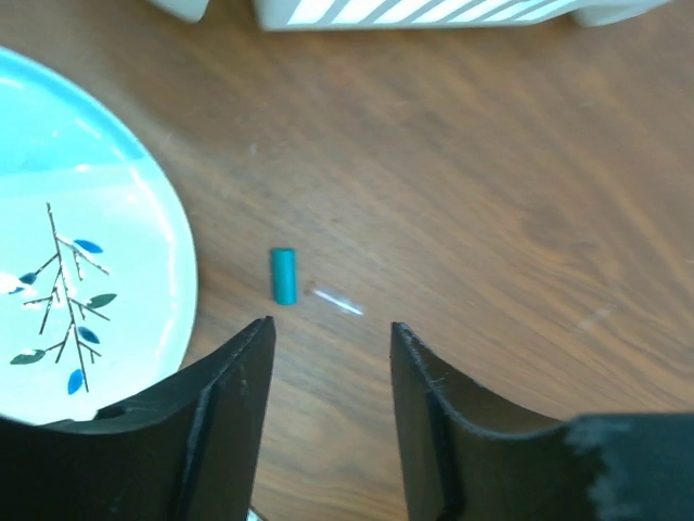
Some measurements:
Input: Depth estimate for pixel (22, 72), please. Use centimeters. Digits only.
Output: 17.8
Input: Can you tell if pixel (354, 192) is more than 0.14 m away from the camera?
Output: Yes
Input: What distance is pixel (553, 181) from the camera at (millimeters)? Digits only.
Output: 299
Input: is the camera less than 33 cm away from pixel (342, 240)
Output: Yes
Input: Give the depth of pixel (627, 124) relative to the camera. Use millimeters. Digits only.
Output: 317
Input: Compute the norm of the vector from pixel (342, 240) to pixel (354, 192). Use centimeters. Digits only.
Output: 2.9
